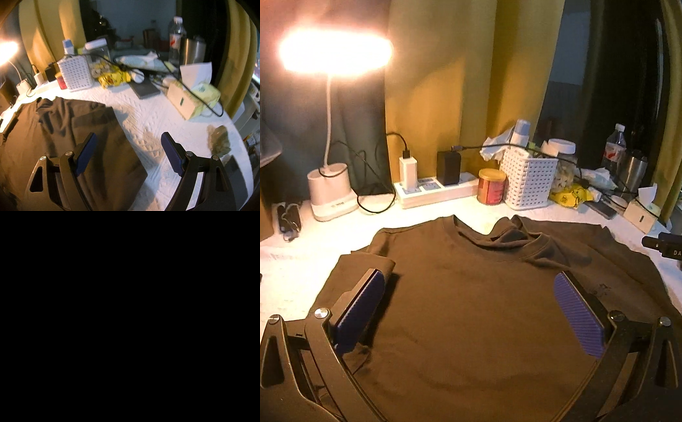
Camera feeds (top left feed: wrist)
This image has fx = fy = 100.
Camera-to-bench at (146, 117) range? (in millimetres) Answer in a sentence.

The distance between the lens and the bench at (146, 117) is 204 mm.

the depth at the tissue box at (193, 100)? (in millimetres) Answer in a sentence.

From the look of it, the tissue box at (193, 100) is 161 mm from the camera.

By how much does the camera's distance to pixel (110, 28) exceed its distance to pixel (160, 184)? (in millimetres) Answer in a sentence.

The distance from the camera to pixel (110, 28) minus the distance to pixel (160, 184) comes out to 297 mm.

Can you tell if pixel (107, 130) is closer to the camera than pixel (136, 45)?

yes

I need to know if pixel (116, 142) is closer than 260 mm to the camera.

yes

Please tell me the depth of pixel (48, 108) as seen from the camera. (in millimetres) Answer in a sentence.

Pixel (48, 108) appears at a camera distance of 204 mm.

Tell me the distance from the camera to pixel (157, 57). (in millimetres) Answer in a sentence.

The camera is separated from pixel (157, 57) by 257 mm.

